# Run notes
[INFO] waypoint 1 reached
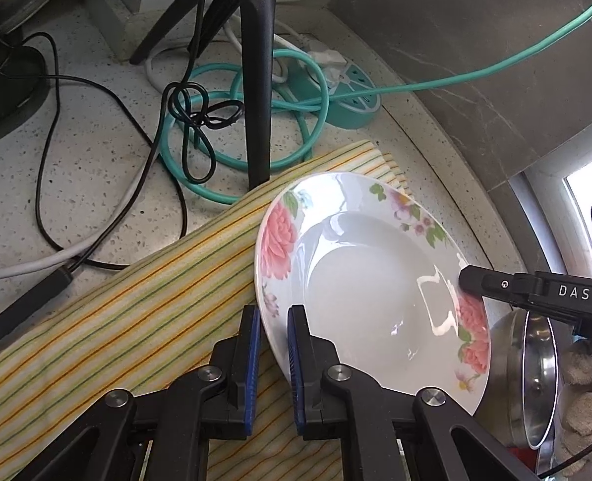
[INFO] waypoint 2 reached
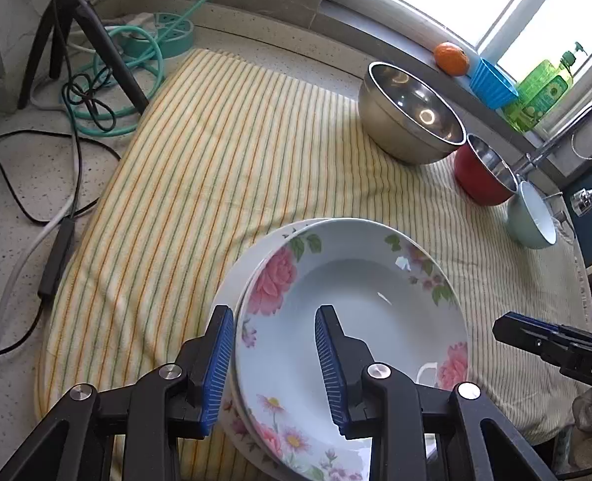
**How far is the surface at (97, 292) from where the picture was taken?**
0.174m.

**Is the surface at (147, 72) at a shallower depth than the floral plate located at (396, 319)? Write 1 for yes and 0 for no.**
0

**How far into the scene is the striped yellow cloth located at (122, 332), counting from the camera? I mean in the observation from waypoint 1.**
0.132m.

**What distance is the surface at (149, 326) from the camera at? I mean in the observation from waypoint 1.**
0.141m.

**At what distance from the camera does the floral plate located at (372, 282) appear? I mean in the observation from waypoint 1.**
0.192m.

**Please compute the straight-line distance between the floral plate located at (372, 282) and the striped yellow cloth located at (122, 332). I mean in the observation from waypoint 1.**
0.151m.

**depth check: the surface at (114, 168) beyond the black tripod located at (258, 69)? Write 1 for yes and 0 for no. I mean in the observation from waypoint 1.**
1

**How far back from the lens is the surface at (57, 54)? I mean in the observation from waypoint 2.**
0.220m.

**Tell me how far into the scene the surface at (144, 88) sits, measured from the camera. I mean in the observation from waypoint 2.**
0.307m.

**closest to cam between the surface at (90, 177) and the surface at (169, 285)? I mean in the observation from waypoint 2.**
The surface at (169, 285).

